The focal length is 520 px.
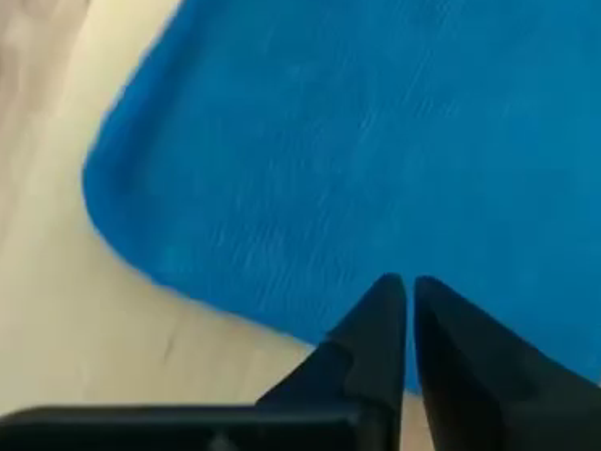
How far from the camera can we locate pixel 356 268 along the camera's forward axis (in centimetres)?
13.5

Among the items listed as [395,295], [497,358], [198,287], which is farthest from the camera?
[198,287]

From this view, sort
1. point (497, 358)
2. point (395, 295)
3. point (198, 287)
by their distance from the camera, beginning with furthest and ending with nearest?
point (198, 287) → point (395, 295) → point (497, 358)

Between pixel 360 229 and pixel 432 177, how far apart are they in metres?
0.024

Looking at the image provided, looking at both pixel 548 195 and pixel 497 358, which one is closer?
pixel 497 358

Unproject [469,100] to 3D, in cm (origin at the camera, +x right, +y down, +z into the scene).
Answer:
(4.6, -3.4, 13.7)

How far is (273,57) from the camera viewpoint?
137mm

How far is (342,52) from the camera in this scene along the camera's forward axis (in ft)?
0.449

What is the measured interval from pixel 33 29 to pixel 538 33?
13.5 cm

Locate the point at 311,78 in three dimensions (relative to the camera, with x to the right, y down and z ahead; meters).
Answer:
(0.003, -0.039, 0.136)

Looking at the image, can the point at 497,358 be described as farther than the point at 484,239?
No

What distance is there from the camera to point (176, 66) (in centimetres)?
13.6

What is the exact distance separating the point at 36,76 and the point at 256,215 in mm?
66

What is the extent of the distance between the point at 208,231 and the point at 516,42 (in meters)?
0.098

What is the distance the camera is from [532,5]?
5.44 inches

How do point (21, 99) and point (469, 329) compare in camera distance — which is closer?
point (469, 329)

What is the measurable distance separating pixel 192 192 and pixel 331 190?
1.37 inches

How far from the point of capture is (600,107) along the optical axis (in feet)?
0.451

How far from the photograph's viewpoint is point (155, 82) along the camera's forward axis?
136mm

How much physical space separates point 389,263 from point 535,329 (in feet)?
0.145

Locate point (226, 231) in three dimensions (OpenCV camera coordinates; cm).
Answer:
(-1.8, 0.1, 13.5)

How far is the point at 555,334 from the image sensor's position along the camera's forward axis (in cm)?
13.6

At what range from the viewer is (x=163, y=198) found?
13.5cm
